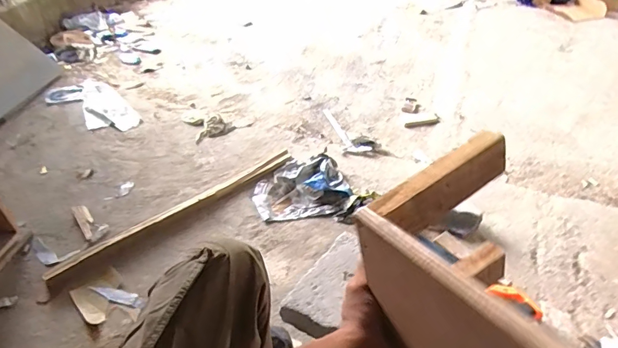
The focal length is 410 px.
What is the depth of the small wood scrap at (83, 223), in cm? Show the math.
Endpoints: (73, 206), (91, 241)
True size ≈ 11.5 cm
Size in pixels = √((91 − 73)² + (241 − 206)²) = 39 px
Depth = focal length × true size / size in pixels = 410 × 11.5 / 39 = 120.9 cm
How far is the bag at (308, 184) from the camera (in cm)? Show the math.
Endpoints: (251, 200), (346, 180)
True size ≈ 31.2 cm
Size in pixels = √((346 − 251)² + (200 − 180)²) = 97 px
Depth = focal length × true size / size in pixels = 410 × 31.2 / 97 = 131.9 cm
